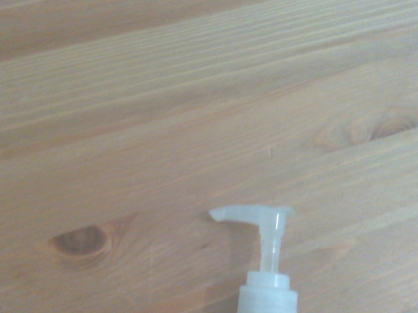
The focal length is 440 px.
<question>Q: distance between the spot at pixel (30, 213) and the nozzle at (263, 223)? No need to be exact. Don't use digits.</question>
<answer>One hundred twenty-one millimetres</answer>
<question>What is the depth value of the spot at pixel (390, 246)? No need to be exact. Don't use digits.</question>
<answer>Two hundred thirty-seven millimetres</answer>
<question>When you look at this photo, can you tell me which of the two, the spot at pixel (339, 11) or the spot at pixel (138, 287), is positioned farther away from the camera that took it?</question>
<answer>The spot at pixel (339, 11)</answer>
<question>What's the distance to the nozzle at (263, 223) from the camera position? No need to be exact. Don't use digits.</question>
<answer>Two hundred twenty-six millimetres</answer>
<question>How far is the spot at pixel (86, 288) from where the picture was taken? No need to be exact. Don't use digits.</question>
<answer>Two hundred twenty-two millimetres</answer>
